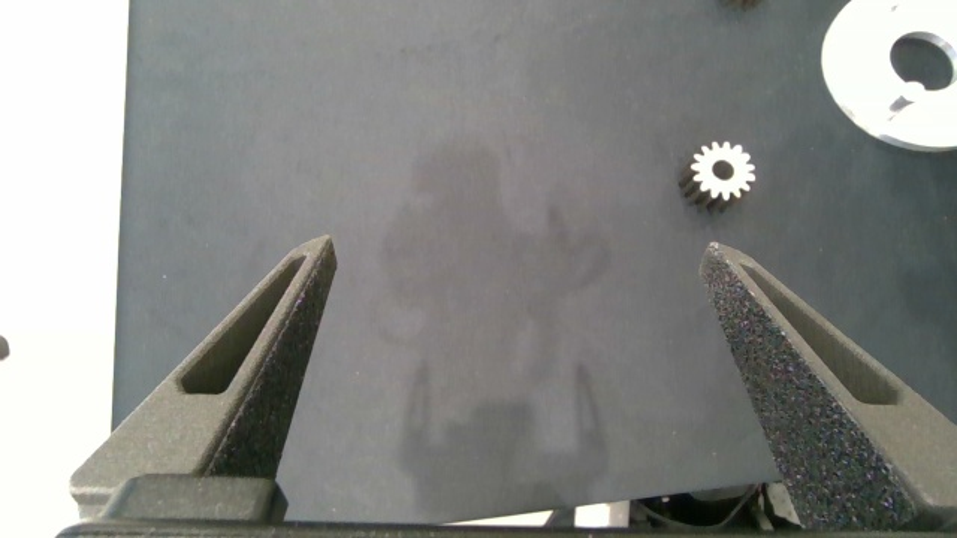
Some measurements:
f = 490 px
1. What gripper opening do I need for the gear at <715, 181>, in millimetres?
I'd estimate 39 millimetres.
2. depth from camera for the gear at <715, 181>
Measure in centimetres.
Its depth is about 32.4 centimetres.
